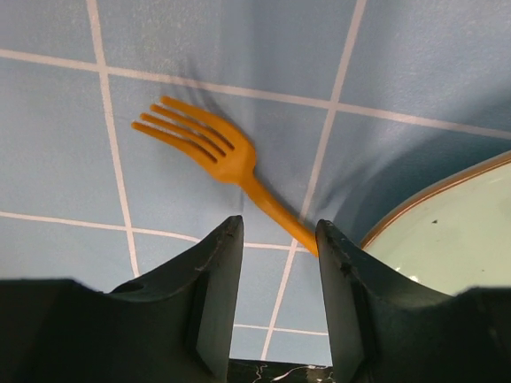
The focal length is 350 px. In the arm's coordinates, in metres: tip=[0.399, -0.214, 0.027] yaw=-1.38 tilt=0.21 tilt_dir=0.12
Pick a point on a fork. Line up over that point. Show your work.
Fork: pixel (196, 131)
Spot straight below the gripper: (280, 214)
Offset right in the picture ≈ -0.033 m
Offset up in the picture ≈ 0.040 m
Picture right, in the arm's axes = (cos(yaw), sin(yaw)) = (cos(-1.38), sin(-1.38)) = (0.190, -0.982)
Picture up, in the arm's axes = (-sin(yaw), cos(yaw)) = (0.982, 0.190)
Move = offset right * picture right + offset up * picture up = -0.033 * (0.190, -0.982) + 0.040 * (0.982, 0.190) = (0.033, 0.040) m
Goal = tip + move = (0.399, -0.214) + (0.033, 0.040) = (0.432, -0.174) m
Length of the move = sqrt(0.033^2 + 0.040^2) = 0.052 m
Lined up already (within 0.02 m)? 0.052 >= 0.02, so no
